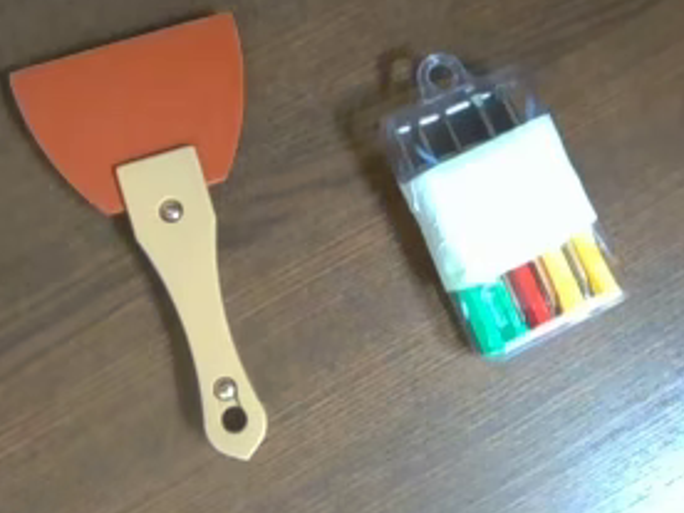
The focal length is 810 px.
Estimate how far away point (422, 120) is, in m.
0.348
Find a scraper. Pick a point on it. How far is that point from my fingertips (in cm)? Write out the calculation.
Where the fingertips would meet: at (298, 506), depth ≈ 9.5 cm
Scraper: at (127, 105), depth ≈ 34.2 cm
Forward = object depth - fingertip depth = 34.2 - 9.5 = 24.7 cm
Right of the fingertips ≈ -7.3 cm
Down from the fingertips ≈ -8.0 cm
Distance = √(forward² + right² + down²) = √(24.7² + (-7.3)² + (-8.0)²) = 27.0 cm
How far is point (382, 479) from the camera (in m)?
0.338
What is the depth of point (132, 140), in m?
0.339
